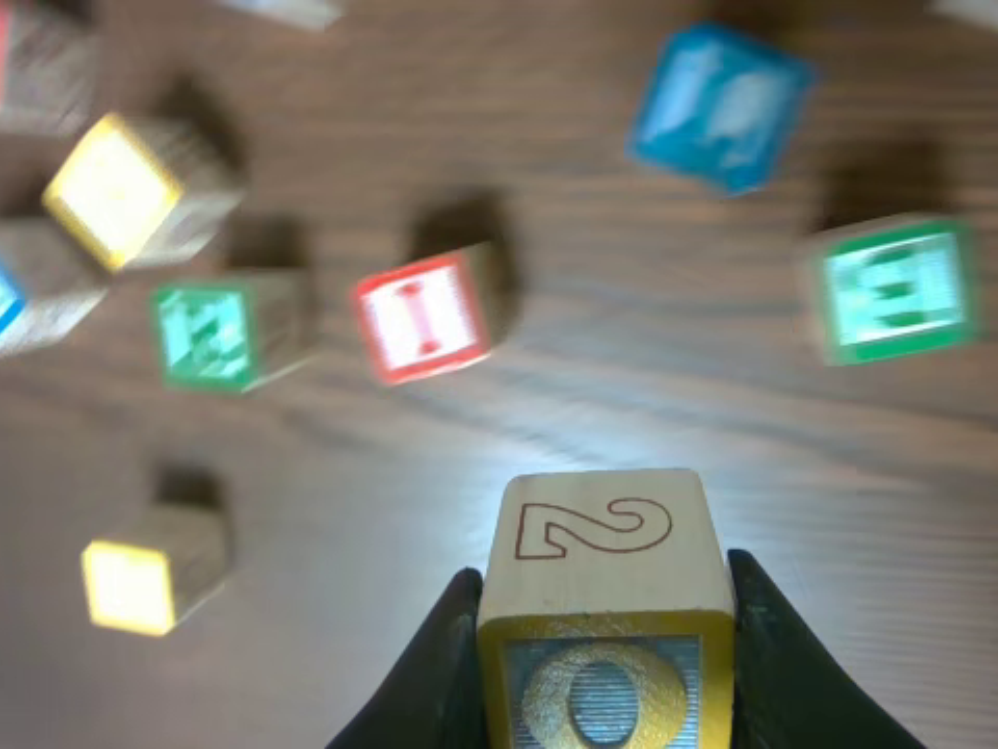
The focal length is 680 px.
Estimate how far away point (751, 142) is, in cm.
15.6
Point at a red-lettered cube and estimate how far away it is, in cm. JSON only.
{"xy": [435, 302], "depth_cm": 18.0}
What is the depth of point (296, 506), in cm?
24.1
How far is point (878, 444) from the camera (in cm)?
20.0
